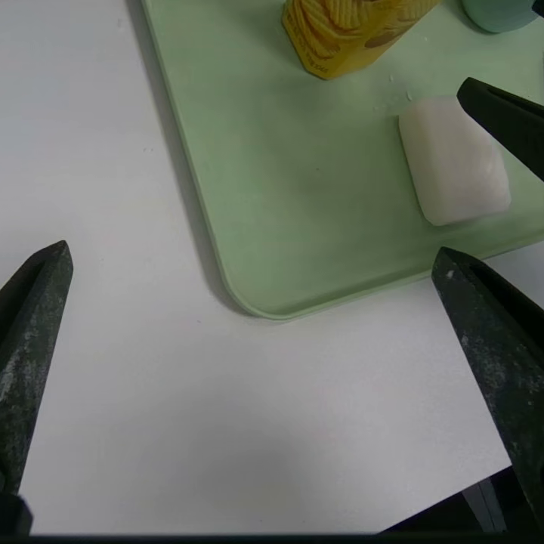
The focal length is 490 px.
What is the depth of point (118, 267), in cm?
27.1
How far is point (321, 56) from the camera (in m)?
0.310
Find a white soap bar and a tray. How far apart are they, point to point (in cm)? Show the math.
White soap bar: at (453, 156), depth ~ 31.7 cm
Tray: at (323, 235), depth ~ 31.1 cm
Gap in the image plane ~ 10.2 cm
Depth gap = 31.7 - 31.1 = 0.6 cm
Straight-line distance = sqrt(gap in the image plane**2 + depth gap**2) = sqrt(10.2**2 + 0.6**2) = 10.2 cm
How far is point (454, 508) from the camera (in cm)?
32.4
